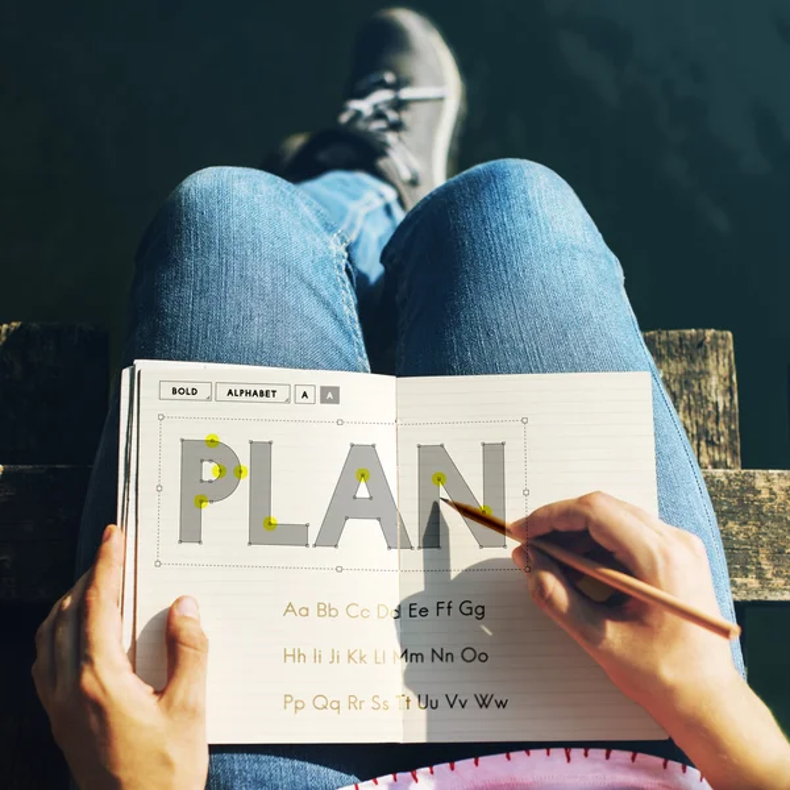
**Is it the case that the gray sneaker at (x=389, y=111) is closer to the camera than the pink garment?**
nope

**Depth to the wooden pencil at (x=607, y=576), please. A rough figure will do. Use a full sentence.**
In camera coordinates, the wooden pencil at (x=607, y=576) has a depth of 656 millimeters.

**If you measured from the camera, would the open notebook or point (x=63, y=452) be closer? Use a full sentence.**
Between the open notebook and point (x=63, y=452), the lens is nearest to the open notebook.

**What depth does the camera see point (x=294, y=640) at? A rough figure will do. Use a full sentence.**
Seen from the camera, point (x=294, y=640) lies at a depth of 694 millimeters.

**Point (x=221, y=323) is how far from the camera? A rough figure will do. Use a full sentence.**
Point (x=221, y=323) lies at roughly 735 millimeters from the camera.

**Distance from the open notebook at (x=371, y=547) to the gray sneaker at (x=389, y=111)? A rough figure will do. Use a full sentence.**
Between the gray sneaker at (x=389, y=111) and the open notebook at (x=371, y=547), the distance is 544 millimeters.

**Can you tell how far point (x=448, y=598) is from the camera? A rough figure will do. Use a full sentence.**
The distance between the camera and point (x=448, y=598) comes out to 700 millimeters.

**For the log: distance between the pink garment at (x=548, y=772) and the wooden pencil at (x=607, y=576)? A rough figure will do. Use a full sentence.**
The wooden pencil at (x=607, y=576) lies at a distance from the pink garment at (x=548, y=772) of about 113 millimeters.

